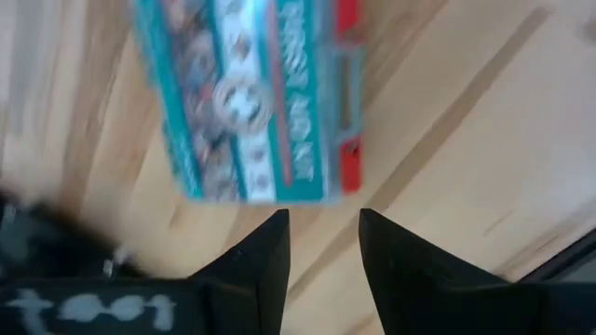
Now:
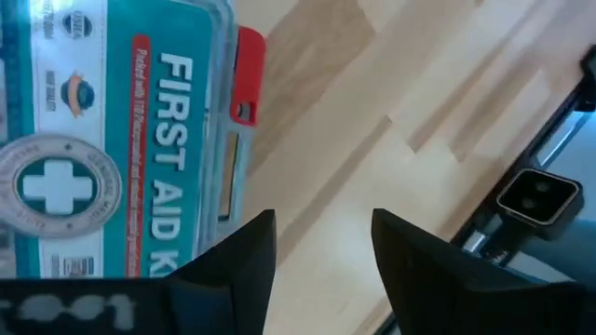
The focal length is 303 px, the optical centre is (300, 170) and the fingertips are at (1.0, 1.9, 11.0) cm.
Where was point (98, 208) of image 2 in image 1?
[262, 115]
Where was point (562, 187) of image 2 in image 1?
out of view
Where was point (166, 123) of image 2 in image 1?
[291, 54]
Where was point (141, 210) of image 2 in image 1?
[285, 116]
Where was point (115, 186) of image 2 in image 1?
[268, 101]
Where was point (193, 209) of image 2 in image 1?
[317, 115]
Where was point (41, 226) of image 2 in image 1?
[237, 126]
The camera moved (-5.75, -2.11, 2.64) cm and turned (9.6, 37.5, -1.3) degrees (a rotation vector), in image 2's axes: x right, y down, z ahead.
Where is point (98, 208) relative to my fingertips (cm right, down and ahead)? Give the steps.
Match in image 1: (262, 115)
Lens distortion: small
With the camera's turn undone = (262, 115) rotated by (-9.6, -37.5, 1.3) degrees = (6, 153)
Disparity in x = 6 - 98 = -92 px
Pixels from centre = 6 - 300 = -294 px
Depth = (focal length * move right - pixels from centre * move ahead) / disparity = (303 * (-5.75) - (-294) * 2.64) / (-92) = (-1742.25 - (-776.16)) / (-92) = -966.09 / (-92) = 10.5 cm
Right of the camera = (x - centre x) * depth / focal length = (98 - 300) * 10.5 / 303 = -7.0 cm
Down from the camera = (y - centre y) * depth / focal length = (208 - 170) * 10.5 / 303 = 1.3 cm
Offset = (right, down, depth) - fingertips = (-7.0, 1.3, 10.5) - (1.0, 1.9, 11.0) = (-8.0, -0.6, -0.5) cm
Would the fingertips close on that exact spot? no
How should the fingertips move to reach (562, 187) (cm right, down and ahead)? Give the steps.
Match in image 1: out of view, so can't triangulate
Depth by eye ~ 24.1 cm
Right of the camera ~ 21.1 cm
Down from the camera ~ 1.4 cm
Offset = (right, down, depth) - fingertips = (21.1, 1.4, 24.1) - (1.0, 1.9, 11.0) = (20.1, -0.5, 13.1) cm
Would the fingertips close on that exact spot? no
